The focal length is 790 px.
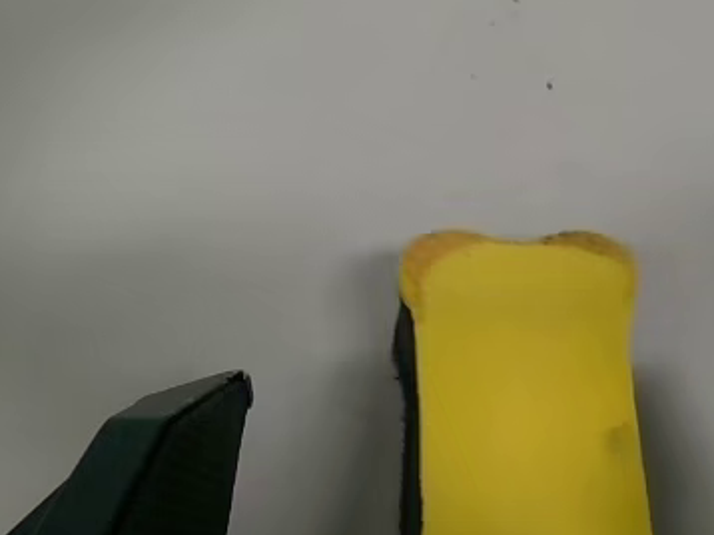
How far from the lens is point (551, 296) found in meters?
0.12

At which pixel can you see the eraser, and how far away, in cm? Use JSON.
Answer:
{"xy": [529, 486], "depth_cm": 10.3}

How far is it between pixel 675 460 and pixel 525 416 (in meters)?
0.03

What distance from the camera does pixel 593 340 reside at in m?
0.11

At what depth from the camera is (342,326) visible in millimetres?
135

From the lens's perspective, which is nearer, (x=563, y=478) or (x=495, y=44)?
(x=563, y=478)

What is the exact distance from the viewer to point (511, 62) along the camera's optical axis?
165 millimetres

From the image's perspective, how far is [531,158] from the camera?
15.3cm

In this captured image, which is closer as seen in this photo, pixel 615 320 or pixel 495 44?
pixel 615 320

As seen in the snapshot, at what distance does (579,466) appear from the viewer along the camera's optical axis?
10.5cm

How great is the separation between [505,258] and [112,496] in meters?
0.07

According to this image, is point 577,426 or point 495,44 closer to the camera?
point 577,426

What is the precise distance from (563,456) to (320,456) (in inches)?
1.54

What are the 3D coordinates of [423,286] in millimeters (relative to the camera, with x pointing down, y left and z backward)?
(3, -10, -116)

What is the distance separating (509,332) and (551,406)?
0.49 inches

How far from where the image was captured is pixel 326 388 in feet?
0.42

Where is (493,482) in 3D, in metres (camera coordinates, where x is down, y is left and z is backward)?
(0.029, -0.018, -0.103)

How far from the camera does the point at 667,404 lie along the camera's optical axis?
12.5cm
